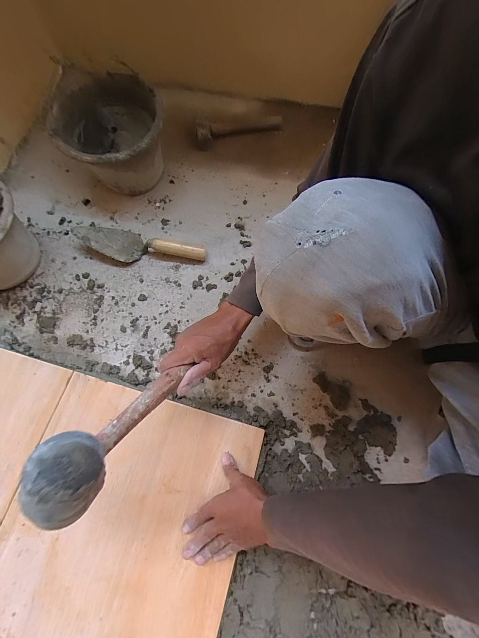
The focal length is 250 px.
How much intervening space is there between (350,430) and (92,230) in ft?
2.39

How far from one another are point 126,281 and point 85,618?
59.3 cm

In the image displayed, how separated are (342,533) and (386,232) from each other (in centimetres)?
27.5

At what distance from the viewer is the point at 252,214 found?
0.64 m

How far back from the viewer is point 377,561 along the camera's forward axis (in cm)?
21.7

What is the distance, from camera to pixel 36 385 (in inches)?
19.66

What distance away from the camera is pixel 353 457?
46.3 centimetres

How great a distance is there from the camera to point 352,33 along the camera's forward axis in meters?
0.73

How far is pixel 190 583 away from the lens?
0.40 metres

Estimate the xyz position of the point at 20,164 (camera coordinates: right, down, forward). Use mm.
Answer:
(-620, -438, 701)

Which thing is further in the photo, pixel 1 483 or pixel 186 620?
pixel 1 483

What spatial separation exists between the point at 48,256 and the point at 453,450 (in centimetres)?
87.4

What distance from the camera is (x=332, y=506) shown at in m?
0.26

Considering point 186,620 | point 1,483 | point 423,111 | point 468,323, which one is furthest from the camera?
point 1,483

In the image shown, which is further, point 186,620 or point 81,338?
point 81,338

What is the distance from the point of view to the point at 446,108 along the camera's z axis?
6.06 inches

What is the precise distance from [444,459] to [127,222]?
763 millimetres

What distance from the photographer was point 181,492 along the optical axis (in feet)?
1.42

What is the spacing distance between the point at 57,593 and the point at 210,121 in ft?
3.46

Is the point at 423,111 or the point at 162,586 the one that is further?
the point at 162,586

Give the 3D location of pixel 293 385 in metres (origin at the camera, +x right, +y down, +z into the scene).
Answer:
(0.114, 0.140, 0.518)

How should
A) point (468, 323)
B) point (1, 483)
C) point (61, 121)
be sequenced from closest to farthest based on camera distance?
1. point (468, 323)
2. point (1, 483)
3. point (61, 121)

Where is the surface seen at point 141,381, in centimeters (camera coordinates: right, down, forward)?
(-20.6, 13.0, 52.0)
